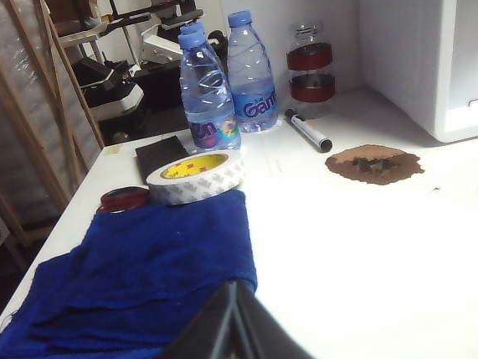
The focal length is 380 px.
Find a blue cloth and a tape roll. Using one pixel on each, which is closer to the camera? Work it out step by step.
Blue cloth: pixel (110, 302), depth ≈ 29.7 cm
Tape roll: pixel (197, 177), depth ≈ 40.3 cm
Depths: 29.7 < 40.3
Closer to the camera: blue cloth
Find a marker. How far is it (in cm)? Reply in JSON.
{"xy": [323, 143], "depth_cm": 47.0}
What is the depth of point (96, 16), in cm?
187.2
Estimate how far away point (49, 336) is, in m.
0.284
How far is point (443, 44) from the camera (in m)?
0.357
